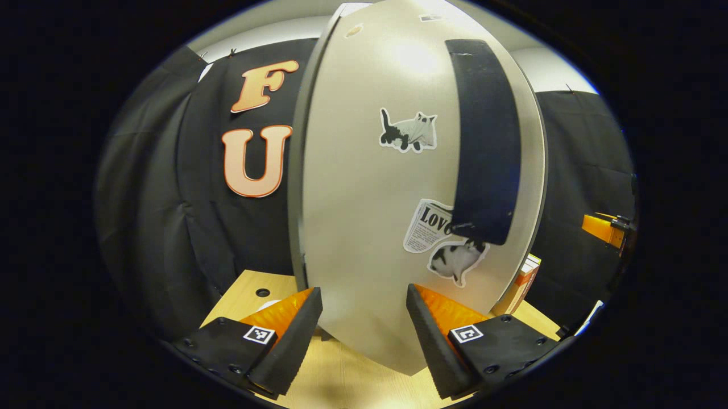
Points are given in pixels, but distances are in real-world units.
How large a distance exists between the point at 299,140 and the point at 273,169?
44.0 cm

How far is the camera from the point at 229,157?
55.1 centimetres

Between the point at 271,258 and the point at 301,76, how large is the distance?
88.3 cm

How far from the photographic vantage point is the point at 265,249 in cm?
67.5

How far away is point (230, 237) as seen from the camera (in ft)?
2.122

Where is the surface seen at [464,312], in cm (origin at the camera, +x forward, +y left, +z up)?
(8.3, -6.4, -7.7)

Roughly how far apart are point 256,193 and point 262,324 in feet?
2.134

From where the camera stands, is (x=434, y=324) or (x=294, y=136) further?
(x=294, y=136)

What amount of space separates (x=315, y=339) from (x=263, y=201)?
573 millimetres

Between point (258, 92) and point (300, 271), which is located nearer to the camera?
point (300, 271)

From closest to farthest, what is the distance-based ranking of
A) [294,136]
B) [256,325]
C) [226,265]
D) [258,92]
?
1. [256,325]
2. [294,136]
3. [258,92]
4. [226,265]

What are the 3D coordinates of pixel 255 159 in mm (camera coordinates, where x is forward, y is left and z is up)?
(574, 404, 198)

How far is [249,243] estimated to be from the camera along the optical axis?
0.662 metres

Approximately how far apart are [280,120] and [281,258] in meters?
0.632

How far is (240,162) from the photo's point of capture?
0.565 meters

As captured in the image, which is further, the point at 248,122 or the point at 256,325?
the point at 248,122

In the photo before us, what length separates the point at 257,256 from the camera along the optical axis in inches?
26.76

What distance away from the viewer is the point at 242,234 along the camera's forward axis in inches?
25.48

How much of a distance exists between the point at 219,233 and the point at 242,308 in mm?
432

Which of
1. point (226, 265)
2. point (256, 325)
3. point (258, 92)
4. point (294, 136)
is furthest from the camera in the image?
point (226, 265)

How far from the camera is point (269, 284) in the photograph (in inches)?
23.31

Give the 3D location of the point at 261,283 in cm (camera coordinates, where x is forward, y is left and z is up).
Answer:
(58.6, 40.9, -35.2)

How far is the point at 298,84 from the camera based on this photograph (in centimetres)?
53.1
